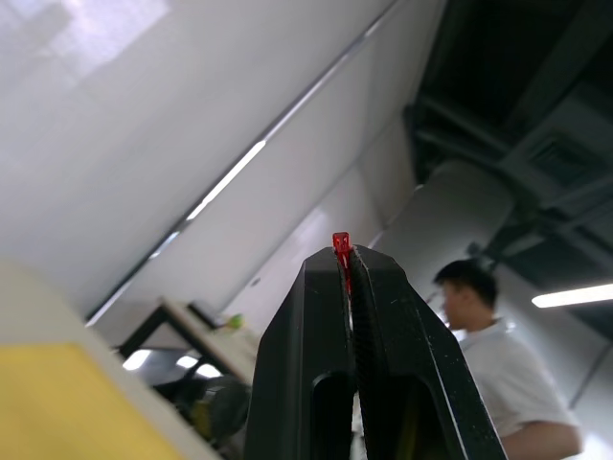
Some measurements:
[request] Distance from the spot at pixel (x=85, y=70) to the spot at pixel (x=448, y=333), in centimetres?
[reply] 102
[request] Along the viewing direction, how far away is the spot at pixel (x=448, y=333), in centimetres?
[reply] 7
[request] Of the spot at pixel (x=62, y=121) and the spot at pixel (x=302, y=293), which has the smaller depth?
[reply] spot at pixel (x=302, y=293)
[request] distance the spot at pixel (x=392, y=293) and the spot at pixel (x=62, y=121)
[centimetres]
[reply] 103
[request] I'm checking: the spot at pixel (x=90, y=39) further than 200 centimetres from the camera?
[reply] no
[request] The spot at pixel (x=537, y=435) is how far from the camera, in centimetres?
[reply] 91
